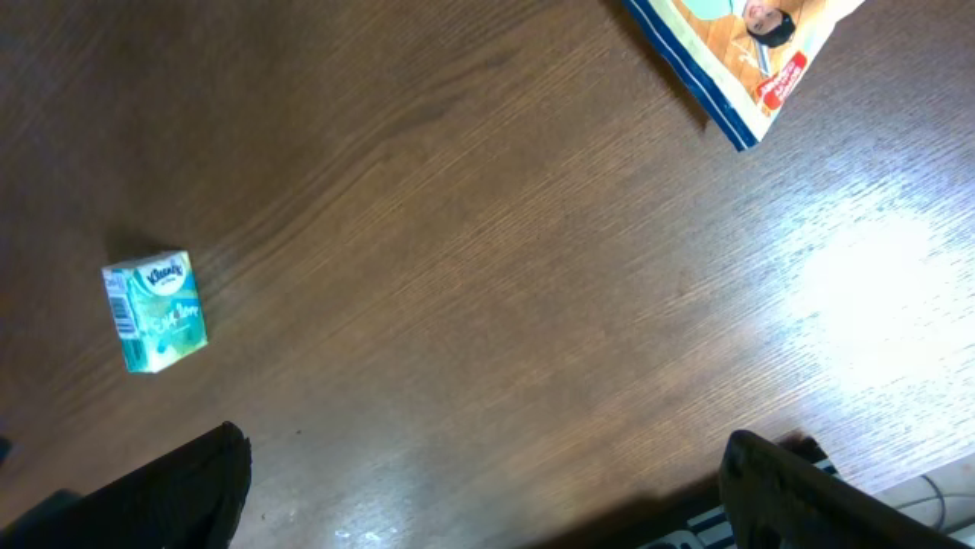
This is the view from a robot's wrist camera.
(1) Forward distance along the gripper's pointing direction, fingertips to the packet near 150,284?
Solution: 22.3cm
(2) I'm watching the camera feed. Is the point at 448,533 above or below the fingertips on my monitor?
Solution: Below
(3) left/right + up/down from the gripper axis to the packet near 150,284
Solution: Left 22.5cm, then down 7.2cm
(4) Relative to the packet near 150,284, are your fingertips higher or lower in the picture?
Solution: Lower
